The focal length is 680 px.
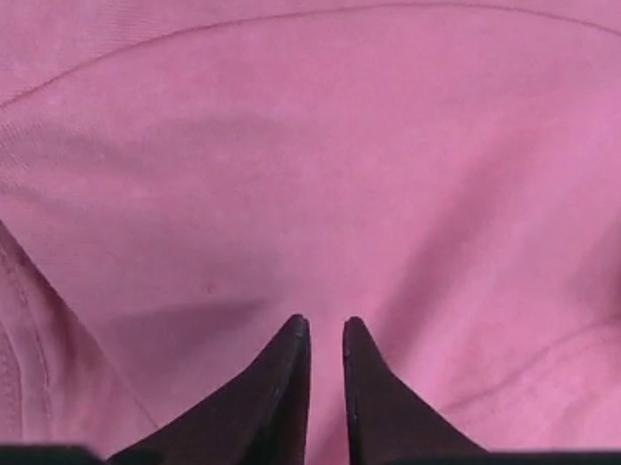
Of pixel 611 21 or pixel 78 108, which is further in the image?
pixel 611 21

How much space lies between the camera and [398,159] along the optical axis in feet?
0.597

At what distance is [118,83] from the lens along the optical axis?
0.483 ft

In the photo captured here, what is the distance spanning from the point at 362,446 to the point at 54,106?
0.100 metres

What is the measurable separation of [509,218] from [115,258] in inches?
4.44

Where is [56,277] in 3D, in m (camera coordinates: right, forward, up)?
(-0.056, 0.154, -0.010)

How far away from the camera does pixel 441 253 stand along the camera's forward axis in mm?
194

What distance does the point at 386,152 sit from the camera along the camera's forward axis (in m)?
0.181

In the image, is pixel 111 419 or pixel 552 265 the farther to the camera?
pixel 552 265

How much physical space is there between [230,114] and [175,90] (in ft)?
0.046

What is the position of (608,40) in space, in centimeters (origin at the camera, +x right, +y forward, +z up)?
(8.9, 19.7, 5.7)

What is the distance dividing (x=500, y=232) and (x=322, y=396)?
0.071 m

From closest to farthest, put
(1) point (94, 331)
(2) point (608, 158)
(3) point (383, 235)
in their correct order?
(1) point (94, 331) < (3) point (383, 235) < (2) point (608, 158)

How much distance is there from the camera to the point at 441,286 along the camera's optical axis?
197 mm

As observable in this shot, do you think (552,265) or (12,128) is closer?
(12,128)

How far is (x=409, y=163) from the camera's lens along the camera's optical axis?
184mm

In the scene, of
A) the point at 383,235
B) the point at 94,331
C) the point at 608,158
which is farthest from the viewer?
the point at 608,158

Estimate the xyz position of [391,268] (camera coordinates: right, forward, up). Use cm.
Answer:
(2.3, 19.0, -1.0)

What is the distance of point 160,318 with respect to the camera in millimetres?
167

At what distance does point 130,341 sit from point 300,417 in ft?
0.186

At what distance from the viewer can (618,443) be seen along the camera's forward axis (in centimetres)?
24.5

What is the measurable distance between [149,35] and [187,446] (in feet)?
0.326

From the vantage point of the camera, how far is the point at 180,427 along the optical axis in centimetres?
8.7
